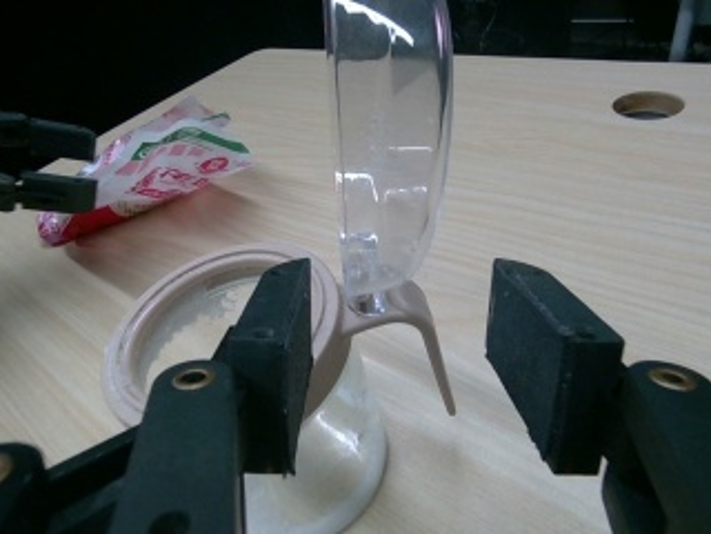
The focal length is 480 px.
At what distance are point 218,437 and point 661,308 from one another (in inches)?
9.50

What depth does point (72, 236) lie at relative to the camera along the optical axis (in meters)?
0.398

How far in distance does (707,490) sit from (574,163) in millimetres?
323

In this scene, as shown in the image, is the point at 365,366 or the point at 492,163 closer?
the point at 365,366

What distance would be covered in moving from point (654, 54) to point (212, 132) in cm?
190.4

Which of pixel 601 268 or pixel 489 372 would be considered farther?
pixel 601 268

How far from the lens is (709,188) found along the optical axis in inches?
11.35

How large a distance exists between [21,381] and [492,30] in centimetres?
198.4

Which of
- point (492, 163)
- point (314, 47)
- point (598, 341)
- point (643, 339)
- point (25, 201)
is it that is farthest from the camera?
point (314, 47)

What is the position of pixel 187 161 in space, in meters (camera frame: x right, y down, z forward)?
(-0.120, -0.076, 0.345)

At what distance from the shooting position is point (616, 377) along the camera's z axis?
0.236ft

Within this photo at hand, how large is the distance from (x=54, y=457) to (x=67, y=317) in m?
0.115

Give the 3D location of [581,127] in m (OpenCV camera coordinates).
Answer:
(0.174, -0.107, 0.369)

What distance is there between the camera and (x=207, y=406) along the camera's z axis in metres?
0.064

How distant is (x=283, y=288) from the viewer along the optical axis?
0.296 feet

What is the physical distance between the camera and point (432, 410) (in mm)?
219

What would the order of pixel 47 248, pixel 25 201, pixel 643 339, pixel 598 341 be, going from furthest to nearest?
pixel 47 248 → pixel 25 201 → pixel 643 339 → pixel 598 341

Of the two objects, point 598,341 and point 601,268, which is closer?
point 598,341

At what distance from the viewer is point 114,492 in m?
0.064

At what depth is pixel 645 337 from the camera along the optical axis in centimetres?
22.3

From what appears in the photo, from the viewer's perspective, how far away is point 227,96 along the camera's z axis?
1.931 feet

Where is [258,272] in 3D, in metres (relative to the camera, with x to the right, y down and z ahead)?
(-0.036, 0.002, 0.182)

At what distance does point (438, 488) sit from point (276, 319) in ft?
0.483
